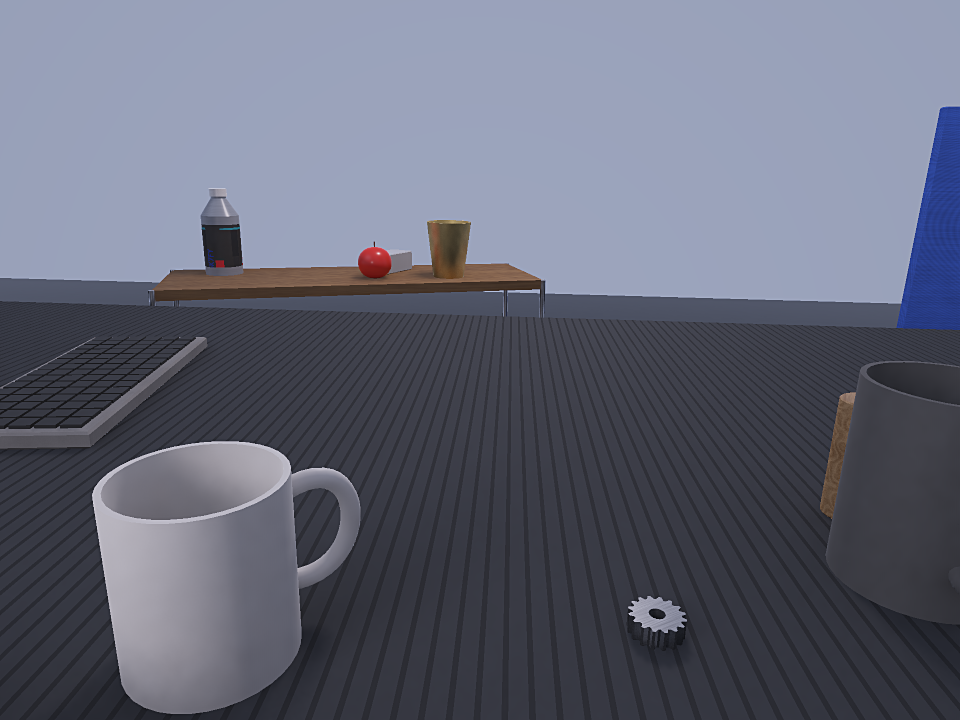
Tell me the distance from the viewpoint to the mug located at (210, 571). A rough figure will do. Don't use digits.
Ten inches.
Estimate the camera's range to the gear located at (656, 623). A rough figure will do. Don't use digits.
Twelve inches.
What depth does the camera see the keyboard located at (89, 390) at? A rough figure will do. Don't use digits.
Twenty-four inches.
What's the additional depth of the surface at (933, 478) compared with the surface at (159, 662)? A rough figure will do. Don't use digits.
Two inches.
